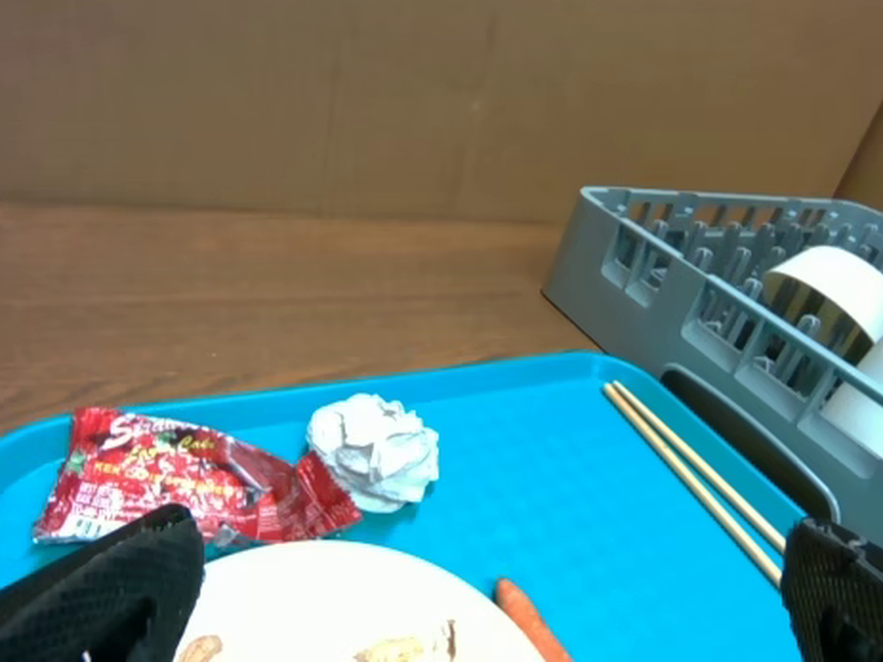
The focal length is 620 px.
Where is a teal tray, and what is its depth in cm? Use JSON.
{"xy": [557, 510], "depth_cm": 34.7}
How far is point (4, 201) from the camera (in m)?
0.50
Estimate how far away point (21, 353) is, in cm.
35.5
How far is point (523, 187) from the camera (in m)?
0.71
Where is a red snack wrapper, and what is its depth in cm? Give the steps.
Position in the image: (145, 462)
Edges: (59, 474), (331, 480)
Span in the image = √((331 - 59)² + (480 - 474)²) = 272 px
Physical span ≈ 11.3 cm
Distance = focal length · physical span / span in the image = 620 · 11.3 / 272 = 25.8 cm
